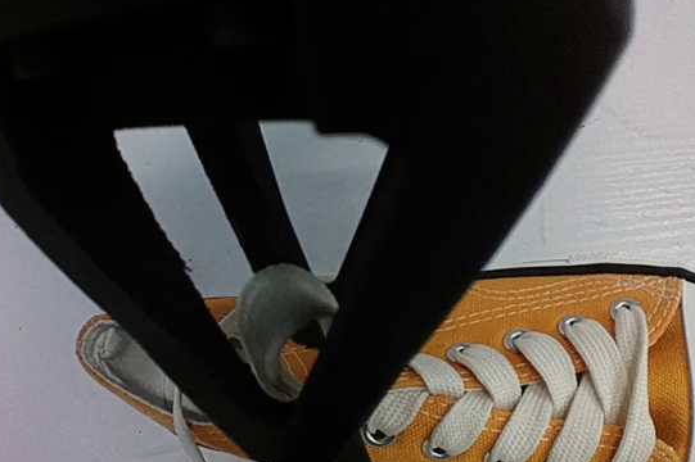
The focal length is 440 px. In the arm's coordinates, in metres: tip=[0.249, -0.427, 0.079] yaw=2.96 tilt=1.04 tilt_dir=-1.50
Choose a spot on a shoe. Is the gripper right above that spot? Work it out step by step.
Shoe: at (571, 385)
Where the gripper would land: (407, 416)
Offset right in the picture ≈ 0.058 m
Offset up in the picture ≈ 0.000 m
Picture right, in the arm's axes = (cos(yaw), sin(yaw)) = (cos(2.96), sin(2.96)) = (-0.984, 0.181)
Picture up, in the arm's axes = (-sin(yaw), cos(yaw)) = (-0.181, -0.984)
Move = offset right * picture right + offset up * picture up = 0.058 * (-0.984, 0.181) + 0.000 * (-0.181, -0.984) = (-0.057, 0.010) m
Target = tip + move = (0.249, -0.427) + (-0.057, 0.010) = (0.192, -0.417) m
Distance to move = sqrt((-0.057)^2 + 0.010^2) = 0.058 m
Lined up (within 0.02 m)? 0.058 >= 0.02, so no
